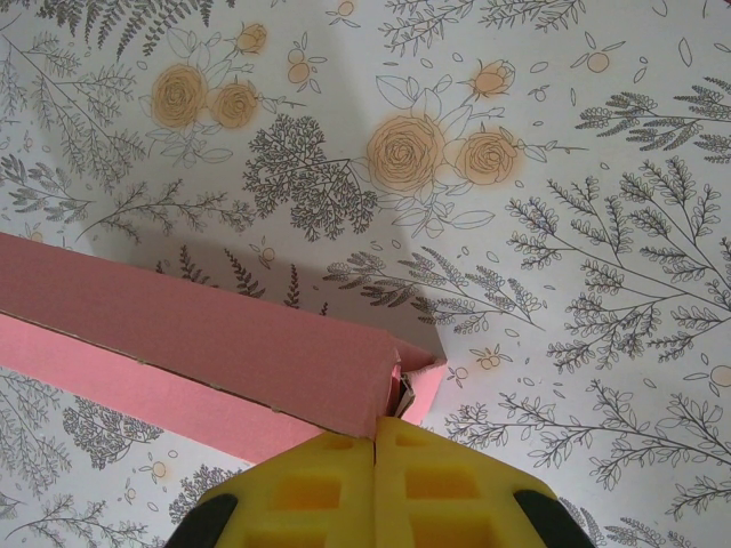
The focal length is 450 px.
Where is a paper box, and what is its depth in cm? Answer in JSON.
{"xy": [244, 376], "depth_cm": 11.4}
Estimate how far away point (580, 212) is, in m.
0.20
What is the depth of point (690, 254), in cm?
19.1
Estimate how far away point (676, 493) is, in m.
0.19
